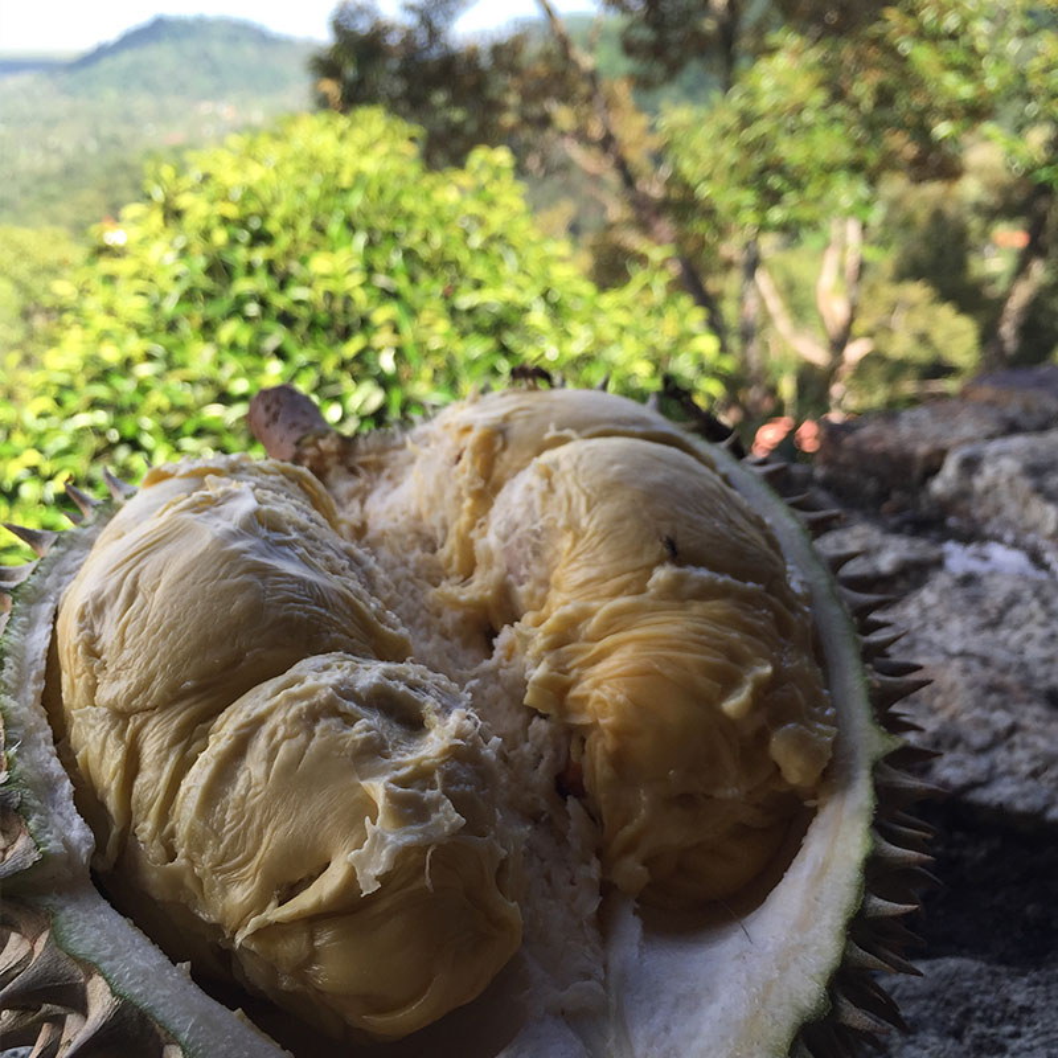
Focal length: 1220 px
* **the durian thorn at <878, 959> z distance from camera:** 8.8 in
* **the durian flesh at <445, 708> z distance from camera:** 9.1 in
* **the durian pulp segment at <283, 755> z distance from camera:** 8.2 in
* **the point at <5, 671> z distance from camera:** 9.1 in
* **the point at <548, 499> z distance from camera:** 10.5 in
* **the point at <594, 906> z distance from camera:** 9.2 in
